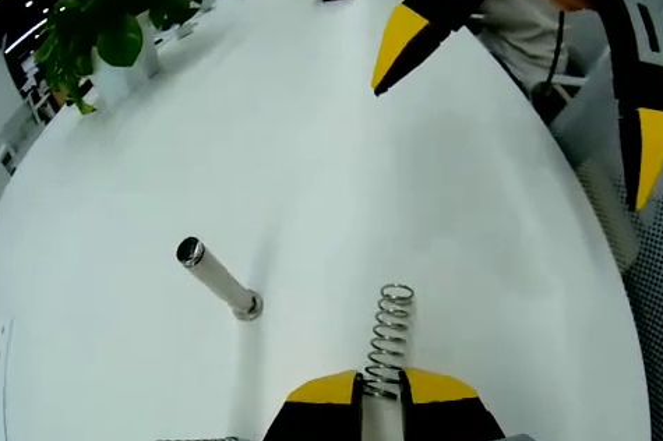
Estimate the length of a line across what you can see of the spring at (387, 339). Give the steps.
True size ≈ 1.7 cm
Opposite edges: (371, 337), (407, 343)
Size in pixels = √((407 - 371)² + (343 - 337)²) = 36 px
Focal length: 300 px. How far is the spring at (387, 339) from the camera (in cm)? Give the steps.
Depth = focal length · true size / size in pixels = 300 · 1.7 / 36 = 14.2 cm
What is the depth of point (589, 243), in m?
0.160
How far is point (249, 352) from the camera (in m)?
0.134
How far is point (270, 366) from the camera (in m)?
0.130
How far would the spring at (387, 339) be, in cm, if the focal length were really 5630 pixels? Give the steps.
Depth = focal length · true size / size in pixels = 5630 · 1.7 / 36 = 265.9 cm
